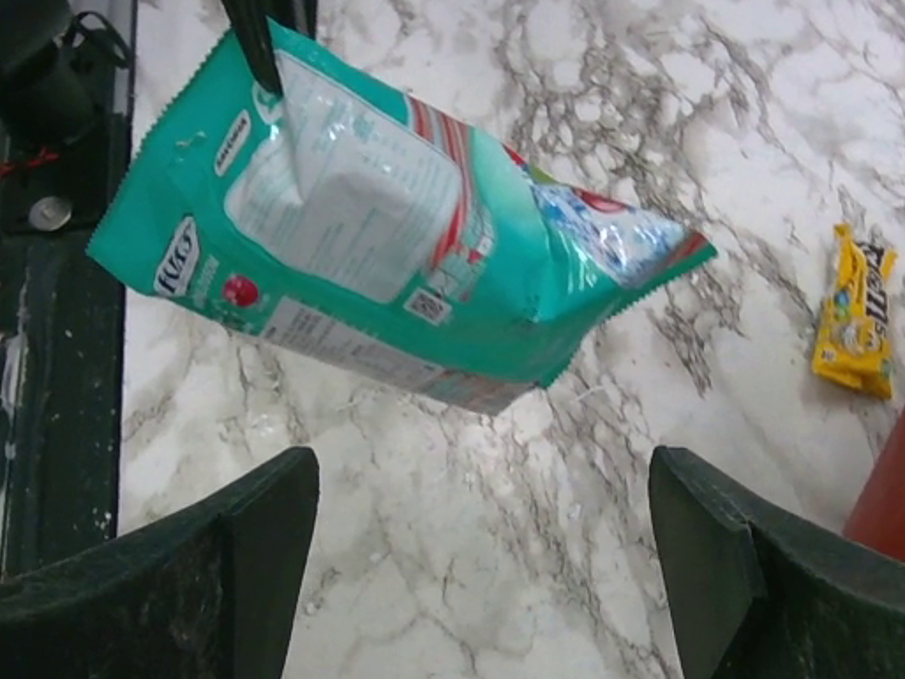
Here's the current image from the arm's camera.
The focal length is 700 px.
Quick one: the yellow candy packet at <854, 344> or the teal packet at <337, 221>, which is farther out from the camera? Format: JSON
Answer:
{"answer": "yellow candy packet"}
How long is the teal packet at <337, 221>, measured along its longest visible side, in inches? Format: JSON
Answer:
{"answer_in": 5.7}
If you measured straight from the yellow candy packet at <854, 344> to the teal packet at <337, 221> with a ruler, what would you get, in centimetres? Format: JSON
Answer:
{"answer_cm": 37.5}
